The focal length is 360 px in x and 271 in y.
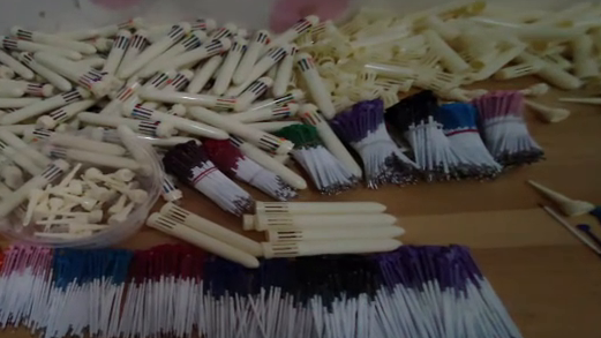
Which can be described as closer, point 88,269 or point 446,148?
point 88,269

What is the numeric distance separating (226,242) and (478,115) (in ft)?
1.044

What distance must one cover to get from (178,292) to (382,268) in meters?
0.176

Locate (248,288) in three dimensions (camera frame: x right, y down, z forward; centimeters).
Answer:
(-4.0, 13.7, 31.4)

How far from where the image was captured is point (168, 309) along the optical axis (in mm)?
283

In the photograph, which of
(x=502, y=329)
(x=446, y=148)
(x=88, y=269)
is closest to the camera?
(x=88, y=269)

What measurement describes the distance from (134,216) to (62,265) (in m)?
0.095

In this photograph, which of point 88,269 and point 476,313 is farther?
point 476,313

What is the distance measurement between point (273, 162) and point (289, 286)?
16.7 cm

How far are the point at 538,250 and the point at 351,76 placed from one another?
29.3cm

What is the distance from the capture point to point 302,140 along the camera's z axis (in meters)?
0.419

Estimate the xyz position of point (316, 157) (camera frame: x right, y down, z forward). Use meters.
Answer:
(0.013, -0.014, 0.408)

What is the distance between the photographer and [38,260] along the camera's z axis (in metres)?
0.285

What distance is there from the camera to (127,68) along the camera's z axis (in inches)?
16.33

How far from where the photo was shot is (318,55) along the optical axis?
0.539 metres

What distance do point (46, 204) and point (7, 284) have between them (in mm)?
109

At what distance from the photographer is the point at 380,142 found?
1.398ft

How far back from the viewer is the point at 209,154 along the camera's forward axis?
388 millimetres

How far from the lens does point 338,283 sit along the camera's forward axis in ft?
1.074

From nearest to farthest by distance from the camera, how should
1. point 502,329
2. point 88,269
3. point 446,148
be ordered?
point 88,269 < point 502,329 < point 446,148

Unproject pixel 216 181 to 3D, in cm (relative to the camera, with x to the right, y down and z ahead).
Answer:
(-7.8, 1.5, 36.0)

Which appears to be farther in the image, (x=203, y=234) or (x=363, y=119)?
(x=363, y=119)

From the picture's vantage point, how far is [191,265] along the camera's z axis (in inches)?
12.46
